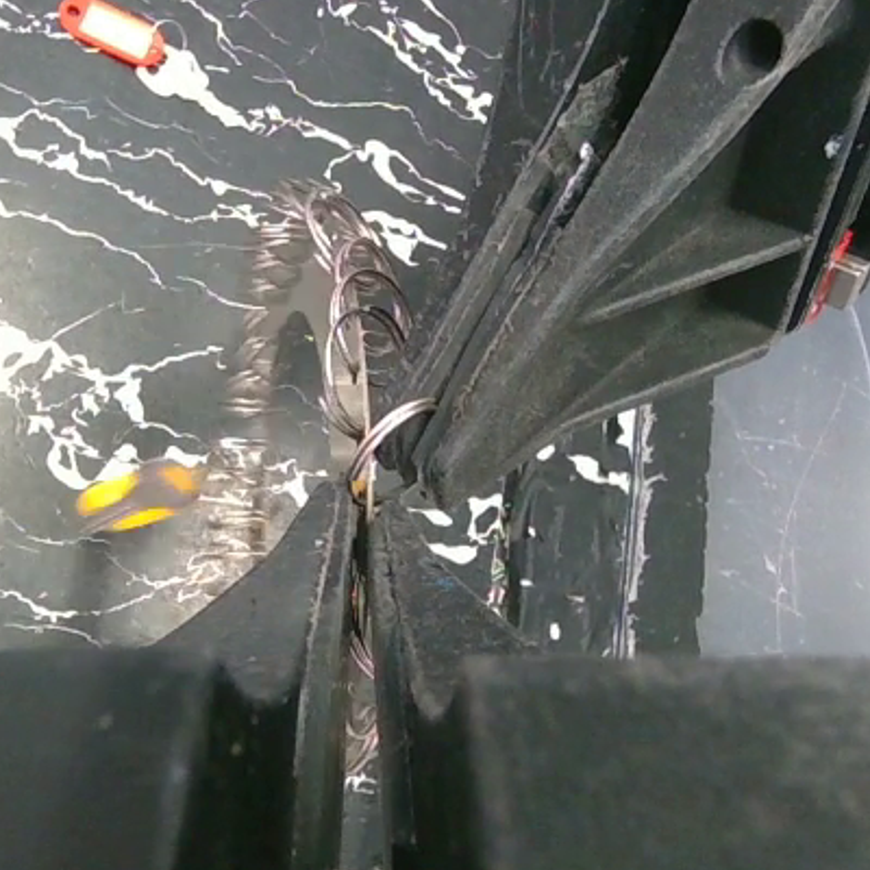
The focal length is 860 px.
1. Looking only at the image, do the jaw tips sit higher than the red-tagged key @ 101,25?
No.
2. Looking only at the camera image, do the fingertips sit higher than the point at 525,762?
Yes.
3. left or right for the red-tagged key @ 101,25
Left.
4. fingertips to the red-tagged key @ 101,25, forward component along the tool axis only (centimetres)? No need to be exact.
About 30 centimetres.
